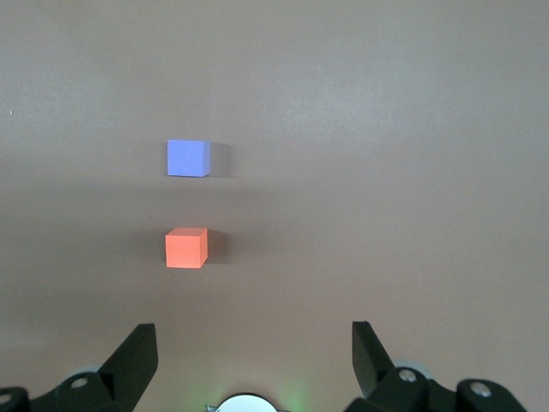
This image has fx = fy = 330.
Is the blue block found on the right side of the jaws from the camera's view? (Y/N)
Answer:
N.
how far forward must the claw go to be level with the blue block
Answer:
40.9 centimetres.
